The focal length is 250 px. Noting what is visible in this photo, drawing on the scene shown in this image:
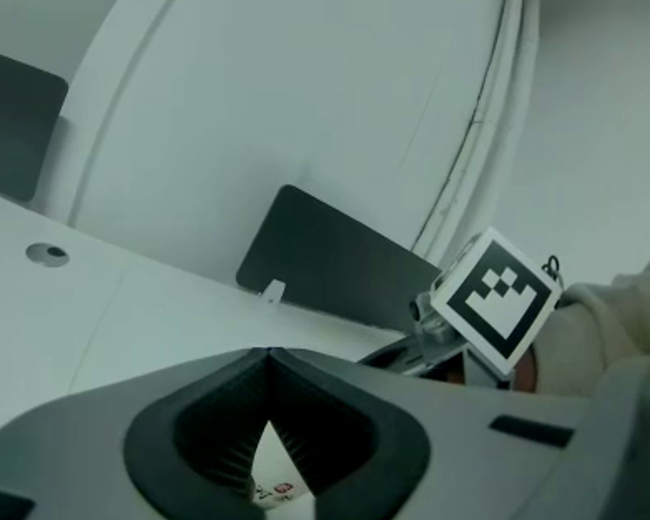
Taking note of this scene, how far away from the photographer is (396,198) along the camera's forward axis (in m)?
0.79

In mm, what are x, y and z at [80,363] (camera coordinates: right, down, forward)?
(-232, 112, 168)

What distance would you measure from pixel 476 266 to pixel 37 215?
2.112ft

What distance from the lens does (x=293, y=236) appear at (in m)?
0.53

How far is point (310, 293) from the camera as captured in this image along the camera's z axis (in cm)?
61.6

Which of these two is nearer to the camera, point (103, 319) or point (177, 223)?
point (103, 319)

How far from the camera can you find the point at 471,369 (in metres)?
0.14

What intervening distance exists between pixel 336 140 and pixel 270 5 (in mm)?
378

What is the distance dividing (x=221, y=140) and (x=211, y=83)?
130 mm

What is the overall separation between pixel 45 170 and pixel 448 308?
26.47 inches

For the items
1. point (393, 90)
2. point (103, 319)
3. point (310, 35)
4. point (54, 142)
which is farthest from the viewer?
point (393, 90)

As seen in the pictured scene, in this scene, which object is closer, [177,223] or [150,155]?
[150,155]

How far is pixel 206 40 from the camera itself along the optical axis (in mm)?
378

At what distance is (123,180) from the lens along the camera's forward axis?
0.41 meters

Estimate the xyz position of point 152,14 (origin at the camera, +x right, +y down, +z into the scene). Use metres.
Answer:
(-0.324, -0.501, 0.284)

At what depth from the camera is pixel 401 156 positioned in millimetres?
742

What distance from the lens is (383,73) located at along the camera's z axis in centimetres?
61.1

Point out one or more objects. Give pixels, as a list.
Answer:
- white paper strip [280, 495]
